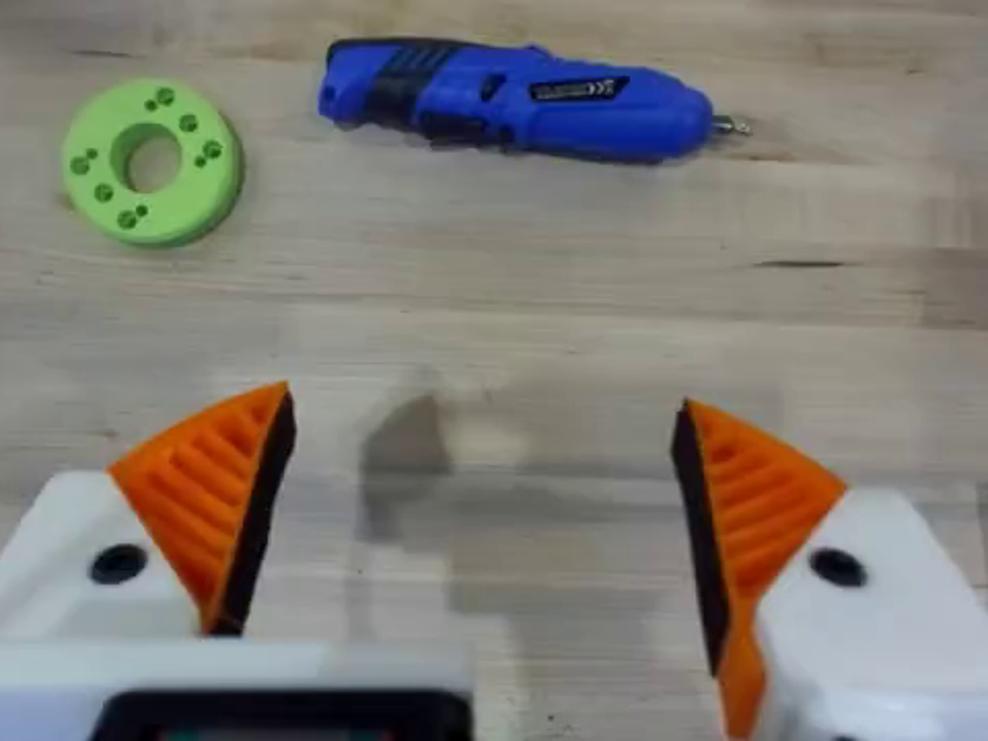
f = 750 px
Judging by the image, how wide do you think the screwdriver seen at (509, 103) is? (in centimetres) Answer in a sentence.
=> A grasp on the screwdriver seen at (509, 103) requires a jaw opening of about 5.2cm.
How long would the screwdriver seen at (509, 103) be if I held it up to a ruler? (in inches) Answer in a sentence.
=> Physically, the screwdriver seen at (509, 103) is about 9.1in in length.
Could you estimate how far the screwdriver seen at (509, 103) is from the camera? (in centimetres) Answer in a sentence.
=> Measured from the camera, the screwdriver seen at (509, 103) is 38.4cm away.
